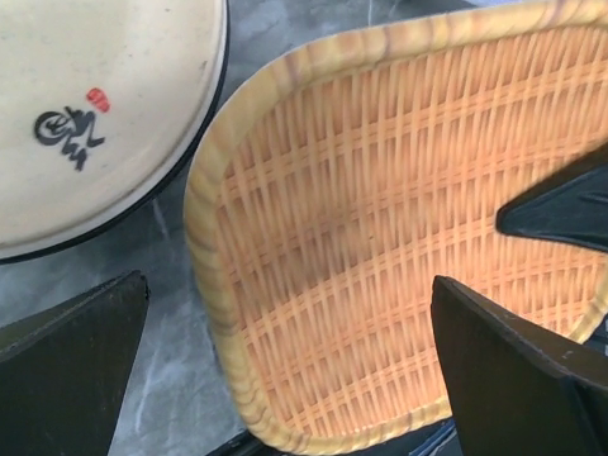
Which one is deeper in the image, the surface at 374,298 or the surface at 100,93?
1) the surface at 100,93
2) the surface at 374,298
-> 2)
Between the surface at 250,288 and the surface at 47,167, which is nearer the lens?
1) the surface at 250,288
2) the surface at 47,167
-> 2)
the camera and the surface at 495,17 more than 0.11 meters apart?
1) Yes
2) No
-> 1)
I need to know if the surface at 355,155 is closer than 0.3 meters to the camera.
1) No
2) Yes
-> 2)
Is the camera more than 0.35 meters away from the surface at 430,23?
1) No
2) Yes
-> 1)
How far is the surface at 355,155 to the surface at 495,17?
1) 0.031 meters
2) 0.250 meters
3) 0.125 meters
4) 0.062 meters
-> 4)
What's the length of the vector from the surface at 374,298 to the surface at 47,167?
1) 0.139 meters
2) 0.082 meters
-> 1)
Distance of the surface at 250,288 relative to the surface at 100,93?
1) 0.245 meters
2) 0.083 meters
3) 0.048 meters
4) 0.142 meters
-> 2)
